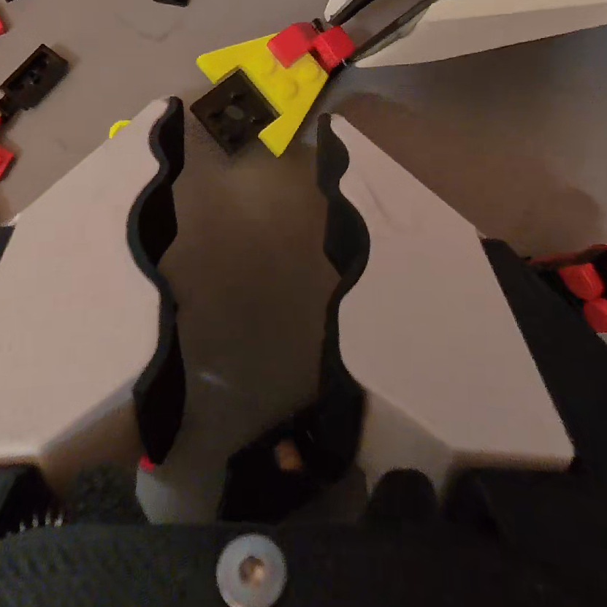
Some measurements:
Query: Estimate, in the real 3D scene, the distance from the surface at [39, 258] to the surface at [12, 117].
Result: 0.071 metres
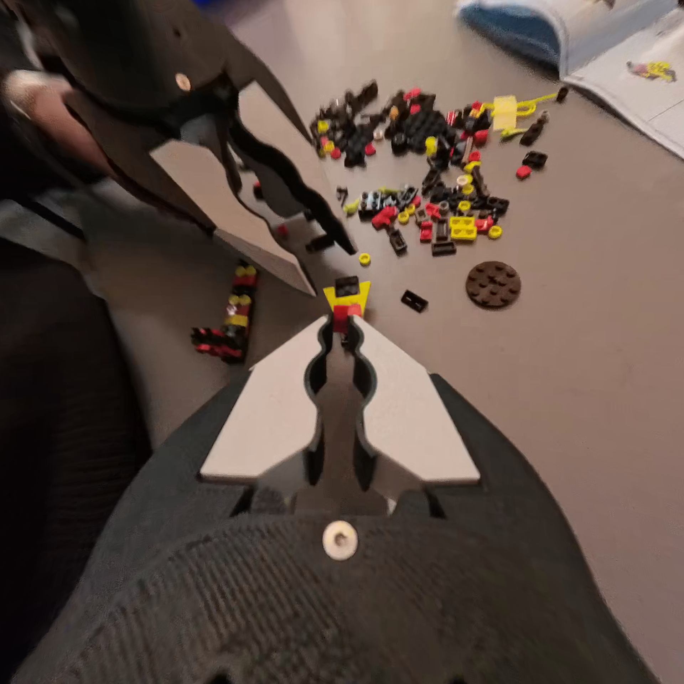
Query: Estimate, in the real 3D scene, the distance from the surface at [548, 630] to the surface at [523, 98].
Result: 0.318 metres
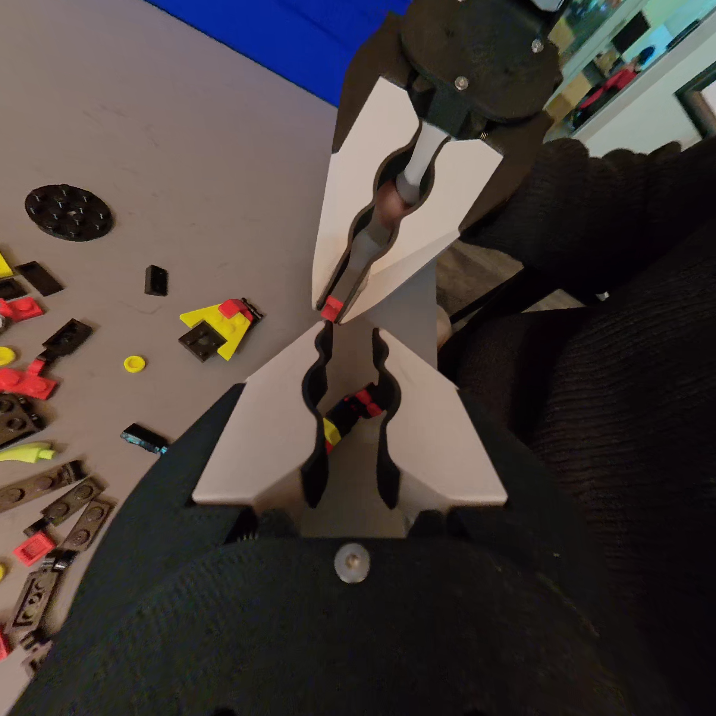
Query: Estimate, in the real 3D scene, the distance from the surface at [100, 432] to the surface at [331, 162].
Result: 0.151 metres
